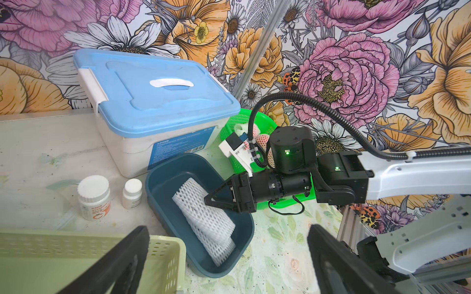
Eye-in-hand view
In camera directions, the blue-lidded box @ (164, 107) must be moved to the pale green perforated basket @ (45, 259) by 15.1 cm to the left, 23.3 cm down and 7.9 cm back.
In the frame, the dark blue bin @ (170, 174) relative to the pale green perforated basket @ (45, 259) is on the right.
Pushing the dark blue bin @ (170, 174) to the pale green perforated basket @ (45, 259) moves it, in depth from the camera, closer
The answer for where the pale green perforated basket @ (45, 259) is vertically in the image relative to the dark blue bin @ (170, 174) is down.
